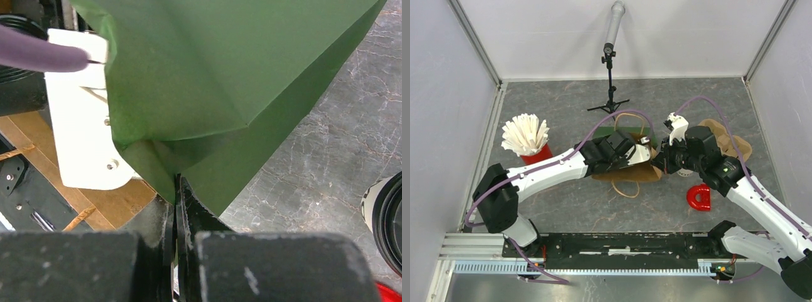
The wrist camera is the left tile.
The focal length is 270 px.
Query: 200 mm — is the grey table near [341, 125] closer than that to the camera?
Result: No
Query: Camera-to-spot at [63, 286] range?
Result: The spot at [63, 286] has a depth from the camera of 29 mm.
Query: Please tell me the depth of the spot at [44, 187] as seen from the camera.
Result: The distance from the camera to the spot at [44, 187] is 418 mm.
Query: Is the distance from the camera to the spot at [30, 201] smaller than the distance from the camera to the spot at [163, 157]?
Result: No
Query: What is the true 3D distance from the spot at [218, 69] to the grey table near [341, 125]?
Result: The distance separating the spot at [218, 69] and the grey table near [341, 125] is roughly 224 mm.
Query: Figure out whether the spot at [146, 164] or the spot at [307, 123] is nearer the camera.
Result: In this photo, of the spot at [307, 123] and the spot at [146, 164], the one closer to the camera is the spot at [146, 164].
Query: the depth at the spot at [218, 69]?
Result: The z-distance from the camera to the spot at [218, 69] is 129 mm.
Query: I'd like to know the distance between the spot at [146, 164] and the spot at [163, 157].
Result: The vector from the spot at [146, 164] to the spot at [163, 157] has a length of 14 mm.
